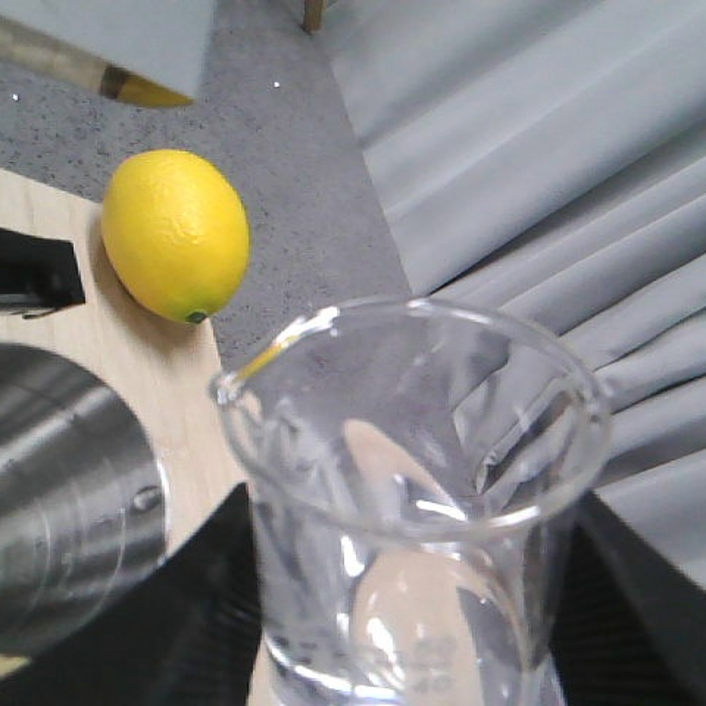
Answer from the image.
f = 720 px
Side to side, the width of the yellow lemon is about 6.7cm.
